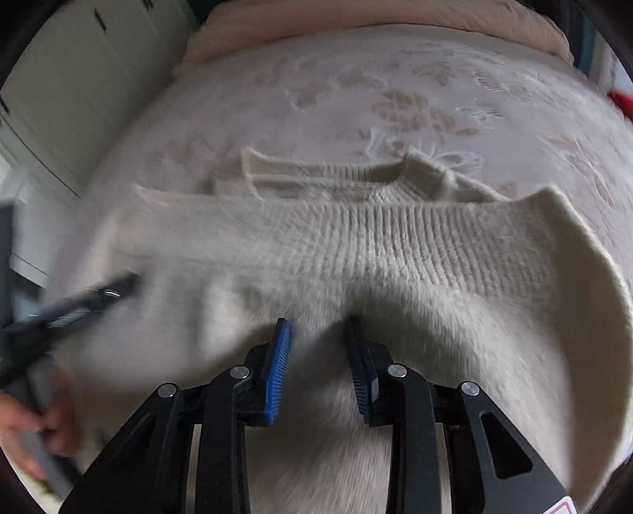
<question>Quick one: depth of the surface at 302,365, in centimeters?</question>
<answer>~11.4 centimeters.</answer>
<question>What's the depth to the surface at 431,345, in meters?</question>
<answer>~0.100 meters.</answer>
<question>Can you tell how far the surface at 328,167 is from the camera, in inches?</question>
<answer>~7.4 inches.</answer>
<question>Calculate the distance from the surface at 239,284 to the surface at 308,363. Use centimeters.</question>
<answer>~6.5 centimeters.</answer>
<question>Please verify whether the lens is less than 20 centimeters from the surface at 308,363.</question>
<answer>Yes.</answer>
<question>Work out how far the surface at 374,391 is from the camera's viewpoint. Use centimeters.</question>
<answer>~7.1 centimeters.</answer>
